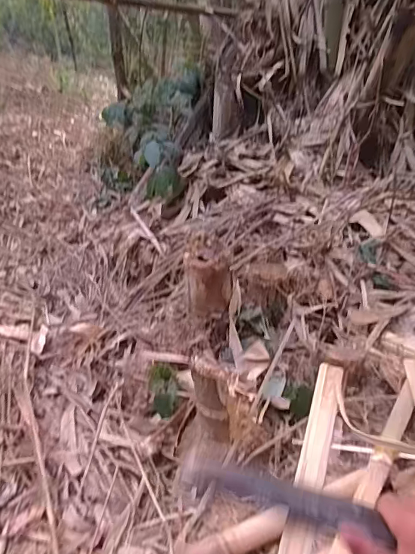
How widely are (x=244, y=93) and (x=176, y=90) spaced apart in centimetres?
39.1

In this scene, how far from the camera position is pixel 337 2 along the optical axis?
166.7 centimetres

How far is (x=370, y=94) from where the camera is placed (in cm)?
151.4

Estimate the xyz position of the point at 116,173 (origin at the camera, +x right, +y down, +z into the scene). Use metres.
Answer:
(-0.574, -0.645, 2.822)

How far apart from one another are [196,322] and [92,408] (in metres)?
0.35

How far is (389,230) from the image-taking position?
1389 mm

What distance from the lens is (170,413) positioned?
108.1cm

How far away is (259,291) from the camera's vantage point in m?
1.22

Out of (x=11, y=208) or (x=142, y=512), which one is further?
(x=11, y=208)

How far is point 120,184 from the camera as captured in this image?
2.76 metres

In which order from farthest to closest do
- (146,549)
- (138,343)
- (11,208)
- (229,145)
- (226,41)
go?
(11,208), (226,41), (229,145), (138,343), (146,549)

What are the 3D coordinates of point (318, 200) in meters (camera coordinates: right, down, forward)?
(0.387, -0.267, 1.573)

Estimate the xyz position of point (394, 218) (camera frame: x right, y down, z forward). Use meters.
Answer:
(0.590, -0.185, 1.420)

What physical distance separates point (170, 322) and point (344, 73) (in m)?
1.21

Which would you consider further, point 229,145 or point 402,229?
point 229,145

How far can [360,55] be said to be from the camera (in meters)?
1.67

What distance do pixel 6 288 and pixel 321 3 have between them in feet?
5.27

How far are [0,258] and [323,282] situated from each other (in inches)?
62.38

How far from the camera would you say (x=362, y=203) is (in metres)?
1.53

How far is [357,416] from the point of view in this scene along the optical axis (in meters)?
0.96

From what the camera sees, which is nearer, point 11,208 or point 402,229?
point 402,229

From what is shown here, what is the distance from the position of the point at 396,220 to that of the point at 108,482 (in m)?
1.11

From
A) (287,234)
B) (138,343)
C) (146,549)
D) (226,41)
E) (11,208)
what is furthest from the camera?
(11,208)
